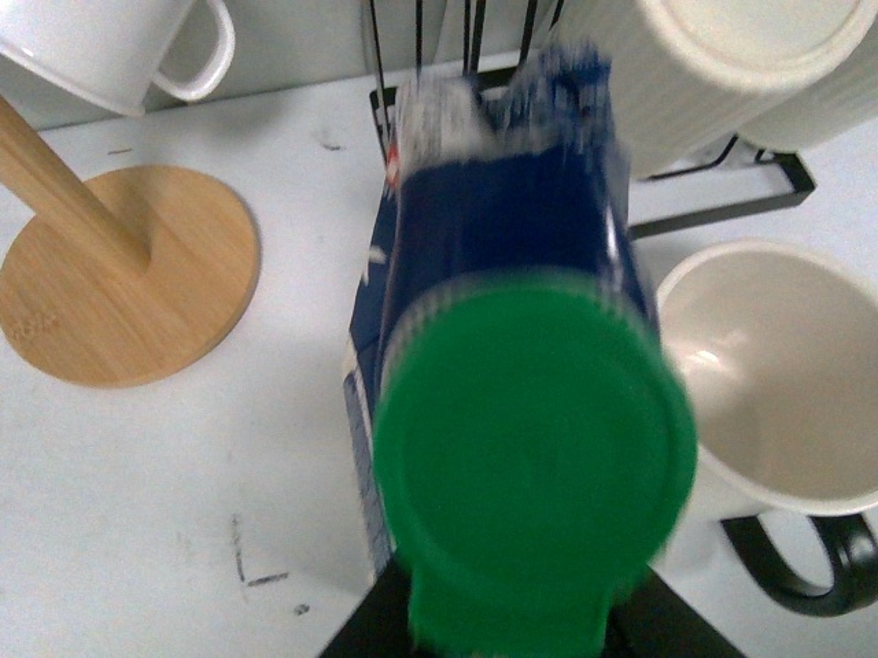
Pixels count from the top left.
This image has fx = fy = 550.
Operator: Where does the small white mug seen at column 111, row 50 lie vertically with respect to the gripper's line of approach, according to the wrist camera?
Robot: up: 2.5 in
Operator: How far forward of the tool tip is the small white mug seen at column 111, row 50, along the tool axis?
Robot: 4.7 in
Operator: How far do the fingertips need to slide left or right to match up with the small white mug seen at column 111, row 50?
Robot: left: 4.5 in
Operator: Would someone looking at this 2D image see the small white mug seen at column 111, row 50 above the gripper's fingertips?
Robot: yes
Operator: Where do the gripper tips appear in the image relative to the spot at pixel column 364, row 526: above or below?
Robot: above
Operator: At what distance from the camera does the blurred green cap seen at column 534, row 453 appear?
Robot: 2.2 in
